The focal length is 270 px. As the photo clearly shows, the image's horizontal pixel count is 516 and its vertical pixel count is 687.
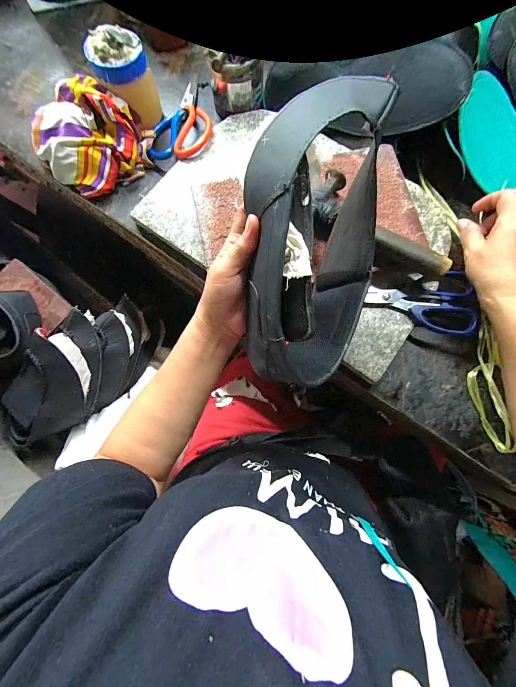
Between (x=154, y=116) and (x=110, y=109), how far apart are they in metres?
0.08

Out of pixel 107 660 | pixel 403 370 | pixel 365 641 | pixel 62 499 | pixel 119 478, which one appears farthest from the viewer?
pixel 403 370

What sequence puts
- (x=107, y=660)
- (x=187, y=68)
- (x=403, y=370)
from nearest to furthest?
(x=107, y=660) → (x=403, y=370) → (x=187, y=68)

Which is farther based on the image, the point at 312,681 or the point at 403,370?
the point at 403,370

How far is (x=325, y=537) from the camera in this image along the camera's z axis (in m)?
0.23

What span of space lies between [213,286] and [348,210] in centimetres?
17.0

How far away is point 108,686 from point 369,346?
33.2 cm

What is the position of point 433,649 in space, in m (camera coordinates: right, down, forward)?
(0.107, 0.187, 0.164)

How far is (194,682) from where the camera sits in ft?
0.40

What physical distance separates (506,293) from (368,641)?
0.33 metres

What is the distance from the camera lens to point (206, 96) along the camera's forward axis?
1.489ft

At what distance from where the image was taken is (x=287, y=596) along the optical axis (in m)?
0.18

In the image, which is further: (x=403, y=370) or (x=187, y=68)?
(x=187, y=68)

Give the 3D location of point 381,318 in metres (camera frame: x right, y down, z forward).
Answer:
(0.156, -0.031, 0.341)

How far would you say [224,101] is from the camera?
1.378 ft

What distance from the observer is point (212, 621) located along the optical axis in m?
0.15

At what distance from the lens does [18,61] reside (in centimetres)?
48.3

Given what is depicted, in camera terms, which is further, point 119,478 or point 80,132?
point 80,132

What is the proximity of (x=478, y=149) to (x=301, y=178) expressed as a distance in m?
0.34

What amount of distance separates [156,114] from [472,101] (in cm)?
44.5

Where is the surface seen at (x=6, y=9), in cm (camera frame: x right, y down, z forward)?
(-47.1, -62.6, 50.5)

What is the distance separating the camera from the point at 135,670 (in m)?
0.12

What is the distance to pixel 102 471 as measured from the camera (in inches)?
10.12
